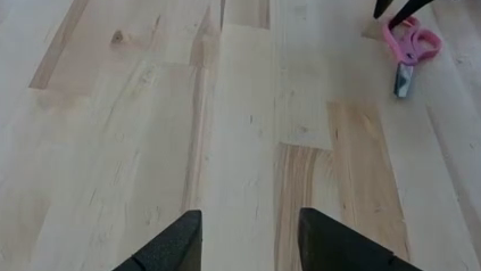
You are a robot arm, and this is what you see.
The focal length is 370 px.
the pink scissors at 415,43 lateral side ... right
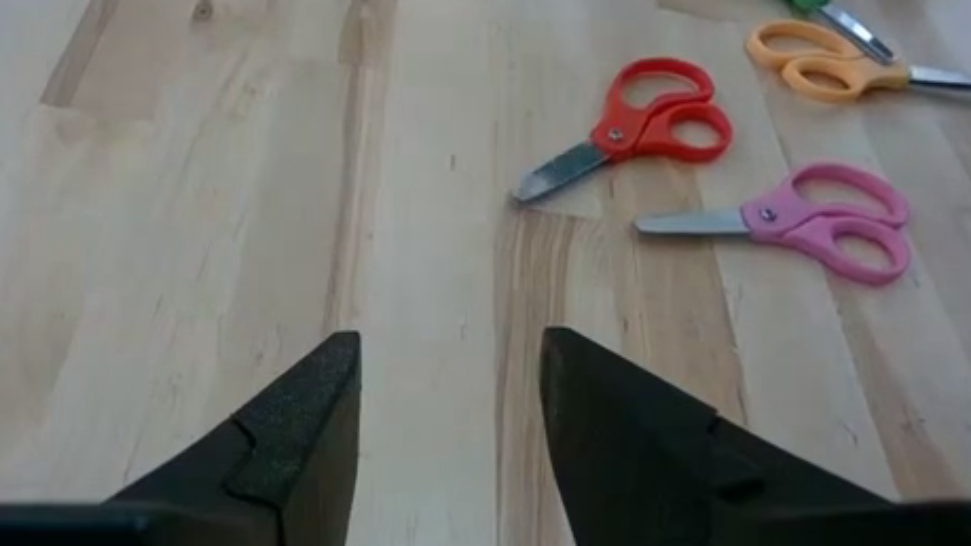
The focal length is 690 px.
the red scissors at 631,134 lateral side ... right
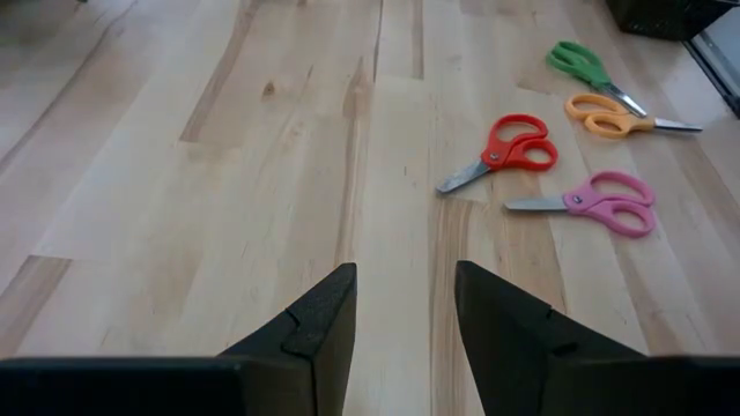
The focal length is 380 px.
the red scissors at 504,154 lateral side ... right
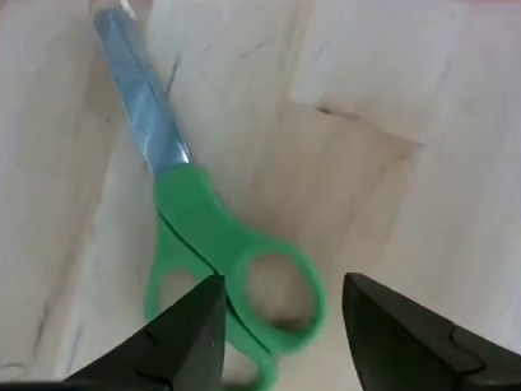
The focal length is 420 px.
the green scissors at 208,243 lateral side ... left
